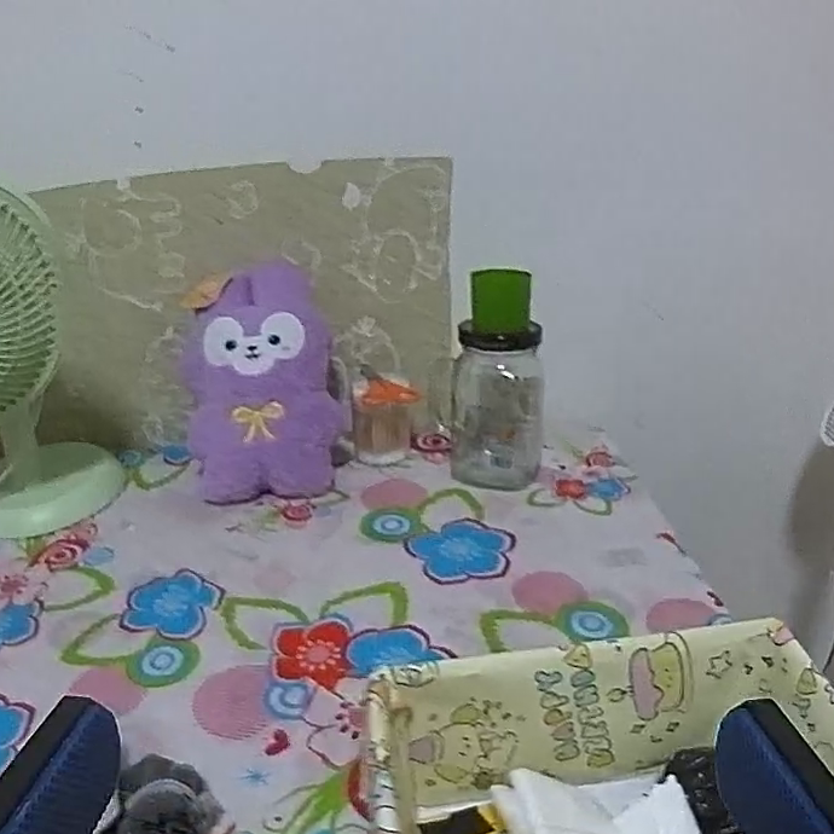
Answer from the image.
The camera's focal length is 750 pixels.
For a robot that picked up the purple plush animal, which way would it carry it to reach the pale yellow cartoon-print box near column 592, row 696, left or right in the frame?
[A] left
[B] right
[B] right

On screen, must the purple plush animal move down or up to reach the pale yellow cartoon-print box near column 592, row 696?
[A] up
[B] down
[B] down

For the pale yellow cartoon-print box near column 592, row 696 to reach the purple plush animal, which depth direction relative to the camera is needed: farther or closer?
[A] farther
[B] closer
[A] farther

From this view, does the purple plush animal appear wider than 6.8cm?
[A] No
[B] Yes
[B] Yes

